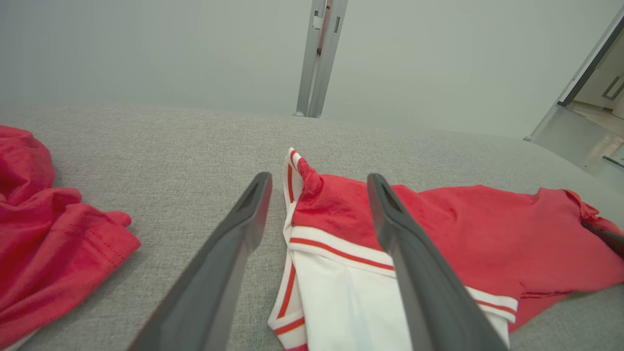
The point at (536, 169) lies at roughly forty centimetres from the camera.
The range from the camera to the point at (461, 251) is nineteen centimetres.
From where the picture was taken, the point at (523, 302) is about seventeen centimetres away.
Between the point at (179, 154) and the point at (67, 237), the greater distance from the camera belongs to the point at (179, 154).
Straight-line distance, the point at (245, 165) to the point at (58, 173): seventeen centimetres.
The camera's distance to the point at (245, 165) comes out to twenty-five centimetres.
